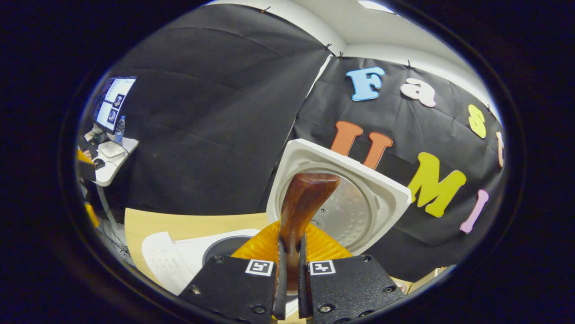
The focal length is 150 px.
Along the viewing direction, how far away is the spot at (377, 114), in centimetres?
61.0 cm.
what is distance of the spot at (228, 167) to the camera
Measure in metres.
Roughly 0.923 m.
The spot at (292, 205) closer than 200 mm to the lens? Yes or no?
Yes
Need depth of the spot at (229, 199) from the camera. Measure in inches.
Roughly 39.4 in from the viewpoint.
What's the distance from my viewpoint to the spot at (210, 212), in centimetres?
It's roughly 99.7 cm from the lens.
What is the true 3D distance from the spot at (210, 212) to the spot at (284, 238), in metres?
It's about 1.163 m.
